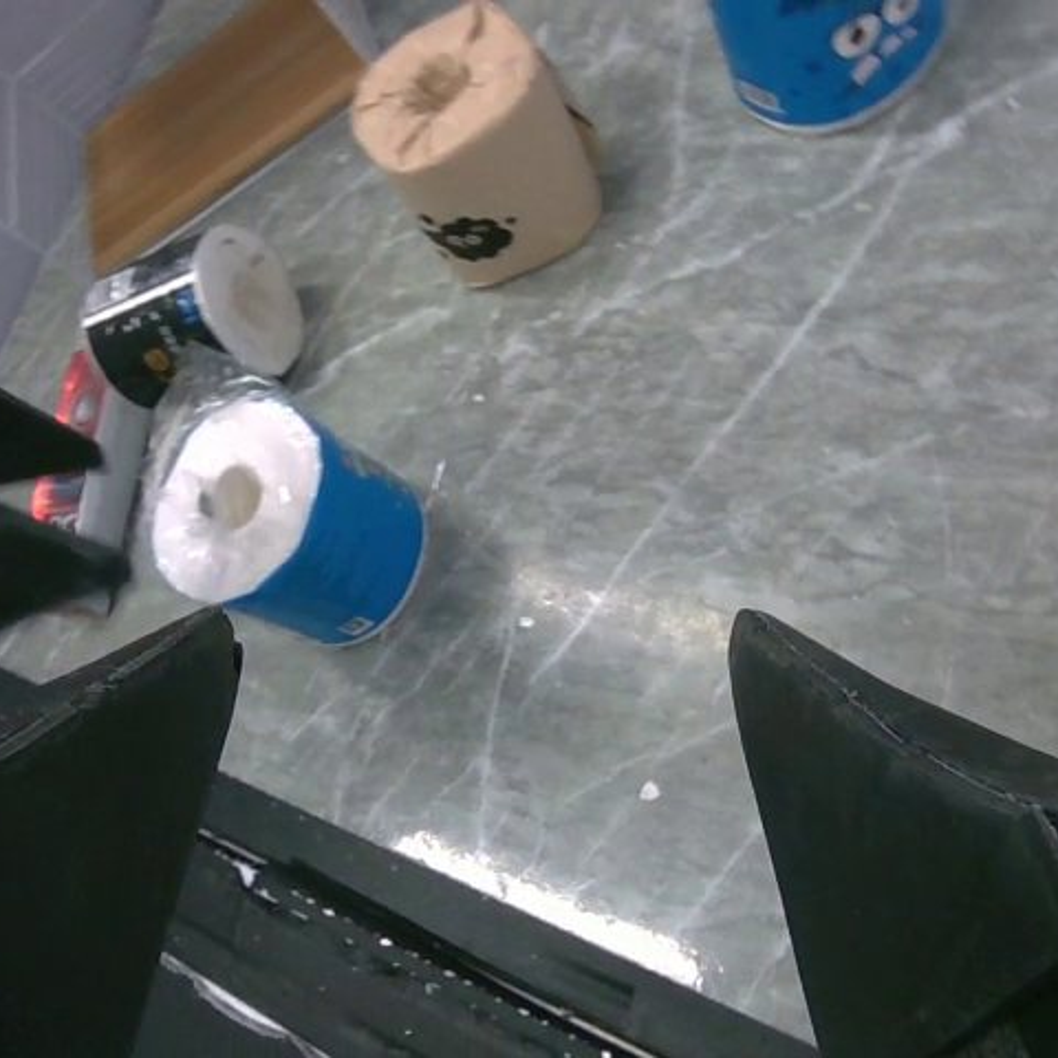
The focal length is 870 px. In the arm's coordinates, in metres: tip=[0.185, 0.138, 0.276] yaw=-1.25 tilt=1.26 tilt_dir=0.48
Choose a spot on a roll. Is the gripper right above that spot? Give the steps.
Roll: at (466, 120)
Where the gripper would land: (783, 754)
Offset right in the image ≈ -0.103 m
Offset up in the image ≈ 0.305 m
Image right, in the arm's axes = (cos(yaw), sin(yaw)) = (cos(-1.25), sin(-1.25)) = (0.315, -0.949)
Image up, in the arm's axes = (-sin(yaw), cos(yaw)) = (0.949, 0.315)
Move = offset right * image right + offset up * image up = -0.103 * (0.315, -0.949) + 0.305 * (0.949, 0.315) = (0.257, 0.194) m
Target = tip + move = (0.185, 0.138) + (0.257, 0.194) = (0.442, 0.332) m
Distance to move = sqrt(0.257^2 + 0.194^2) = 0.322 m
Lined up (within 0.02 m)? 0.322 >= 0.02, so no
